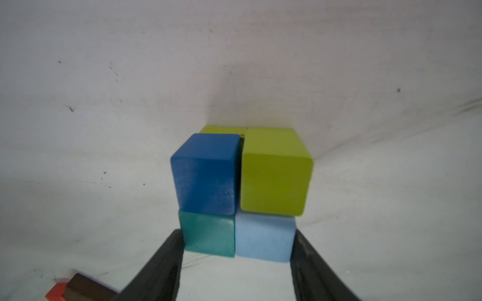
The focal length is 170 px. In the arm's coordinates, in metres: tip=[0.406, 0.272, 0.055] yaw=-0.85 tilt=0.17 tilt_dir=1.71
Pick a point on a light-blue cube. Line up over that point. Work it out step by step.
Light-blue cube: at (265, 232)
Where the gripper would land: (233, 239)
Gap right in the picture ≈ 0.016 m
Gap up in the picture ≈ 0.012 m
Picture right, in the arm's axes = (cos(yaw), sin(yaw)) = (cos(-0.85), sin(-0.85)) = (0.660, -0.751)
Picture up, in the arm's axes = (-sin(yaw), cos(yaw)) = (0.751, 0.660)
Move = gap right * picture right + gap up * picture up = 0.016 * (0.660, -0.751) + 0.012 * (0.751, 0.660) = (0.020, -0.004) m
Goal = tip + move = (0.406, 0.272) + (0.020, -0.004) = (0.426, 0.268) m
Length of the move = sqrt(0.020^2 + (-0.004)^2) = 0.02040 m
Lined up before moving (within 0.02 m)? 0.02040 >= 0.02, so no
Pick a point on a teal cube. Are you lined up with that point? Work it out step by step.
Teal cube: at (208, 231)
Where the gripper would land: (233, 239)
Gap right in the picture ≈ -0.013 m
Gap up in the picture ≈ 0.008 m
Picture right, in the arm's axes = (cos(yaw), sin(yaw)) = (cos(-0.85), sin(-0.85)) = (0.660, -0.751)
Picture up, in the arm's axes = (-sin(yaw), cos(yaw)) = (0.751, 0.660)
Move = gap right * picture right + gap up * picture up = -0.013 * (0.660, -0.751) + 0.008 * (0.751, 0.660) = (-0.003, 0.015) m
Goal = tip + move = (0.406, 0.272) + (-0.003, 0.015) = (0.403, 0.287) m
Length of the move = sqrt((-0.003)^2 + 0.015^2) = 0.015 m
Lined up (within 0.02 m)? 0.015 < 0.02, so yes
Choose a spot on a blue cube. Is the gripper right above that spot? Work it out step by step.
Blue cube: at (206, 160)
Where the gripper would land: (233, 239)
Gap right in the picture ≈ -0.011 m
Gap up in the picture ≈ 0.048 m
Picture right, in the arm's axes = (cos(yaw), sin(yaw)) = (cos(-0.85), sin(-0.85)) = (0.660, -0.751)
Picture up, in the arm's axes = (-sin(yaw), cos(yaw)) = (0.751, 0.660)
Move = gap right * picture right + gap up * picture up = -0.011 * (0.660, -0.751) + 0.048 * (0.751, 0.660) = (0.029, 0.040) m
Goal = tip + move = (0.406, 0.272) + (0.029, 0.040) = (0.435, 0.312) m
Length of the move = sqrt(0.029^2 + 0.040^2) = 0.049 m
Lined up (within 0.02 m)? 0.049 >= 0.02, so no
